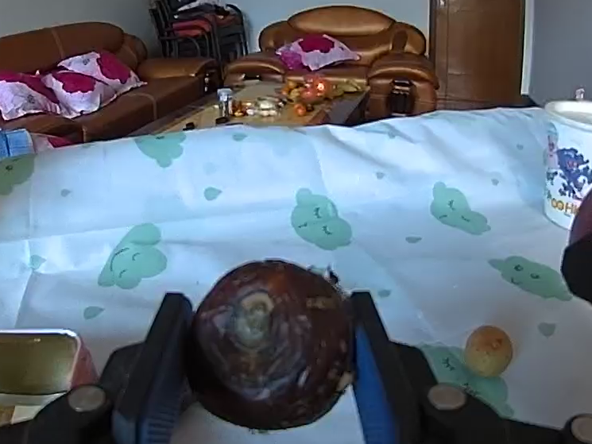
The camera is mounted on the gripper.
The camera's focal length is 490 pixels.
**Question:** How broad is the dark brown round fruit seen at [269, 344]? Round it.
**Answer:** 4 cm

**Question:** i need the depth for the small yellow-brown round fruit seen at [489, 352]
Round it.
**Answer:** 21 cm

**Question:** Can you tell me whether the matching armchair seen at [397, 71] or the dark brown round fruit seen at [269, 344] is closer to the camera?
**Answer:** The dark brown round fruit

